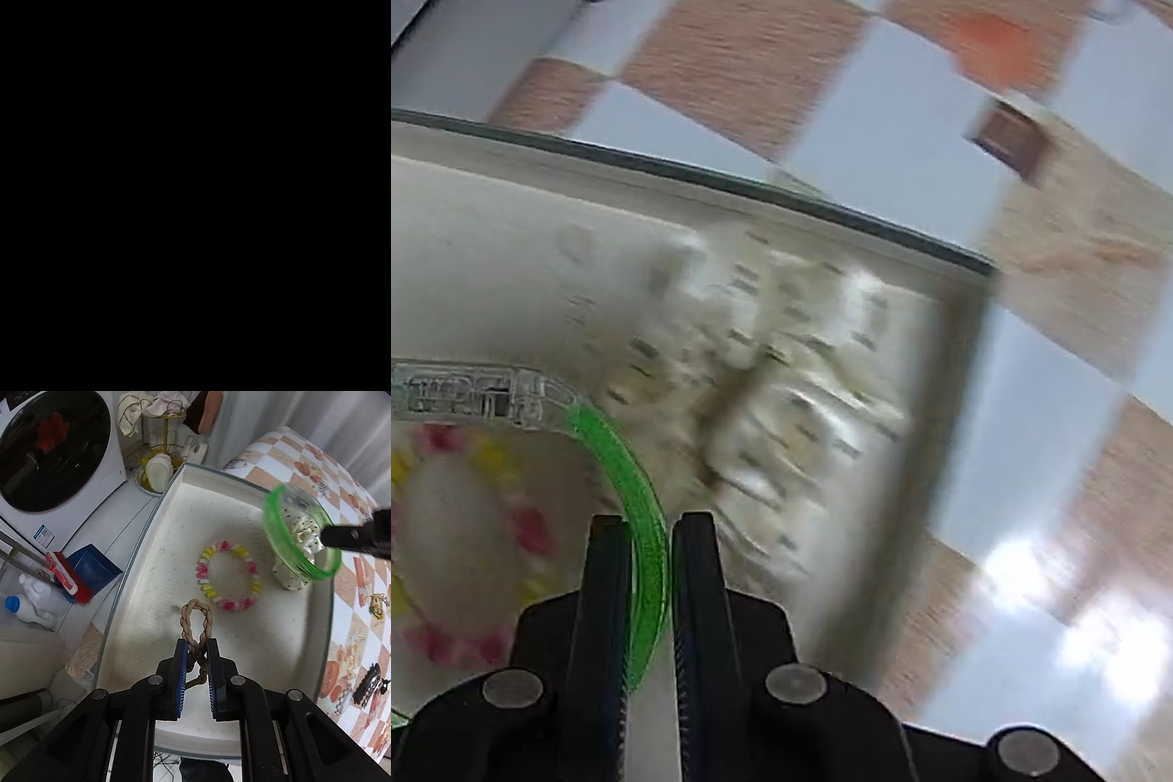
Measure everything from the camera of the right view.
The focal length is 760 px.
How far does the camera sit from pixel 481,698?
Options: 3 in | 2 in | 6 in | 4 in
3 in
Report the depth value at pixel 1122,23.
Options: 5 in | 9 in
9 in
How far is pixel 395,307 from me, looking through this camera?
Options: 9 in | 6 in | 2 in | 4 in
9 in
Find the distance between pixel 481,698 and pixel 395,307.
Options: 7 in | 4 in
7 in
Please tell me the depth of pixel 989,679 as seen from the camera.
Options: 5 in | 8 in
8 in
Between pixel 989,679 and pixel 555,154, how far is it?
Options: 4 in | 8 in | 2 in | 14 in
8 in
